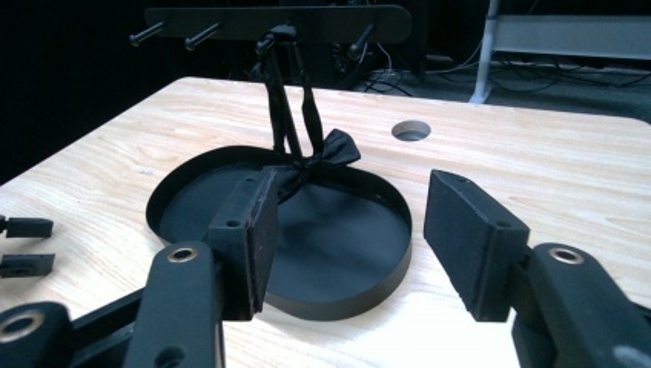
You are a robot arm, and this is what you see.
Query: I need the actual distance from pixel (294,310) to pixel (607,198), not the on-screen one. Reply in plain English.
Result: That's roughly 29.9 centimetres.
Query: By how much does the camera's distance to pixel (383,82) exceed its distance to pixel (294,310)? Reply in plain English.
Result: It's 164.3 centimetres deeper.
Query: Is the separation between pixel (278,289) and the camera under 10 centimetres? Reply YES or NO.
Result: NO.
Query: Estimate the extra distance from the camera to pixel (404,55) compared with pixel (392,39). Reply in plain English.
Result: Looks like 149.4 centimetres.
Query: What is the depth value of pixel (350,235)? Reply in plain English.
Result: It's roughly 31.8 centimetres from the lens.
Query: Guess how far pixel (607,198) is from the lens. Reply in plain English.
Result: 30.4 centimetres, roughly.
